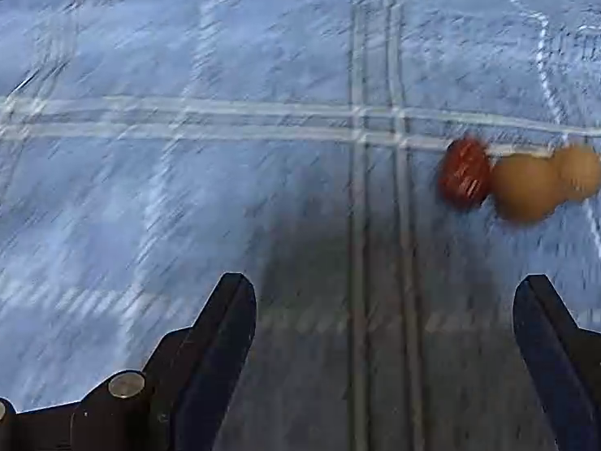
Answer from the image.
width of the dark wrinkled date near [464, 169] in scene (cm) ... 1.7
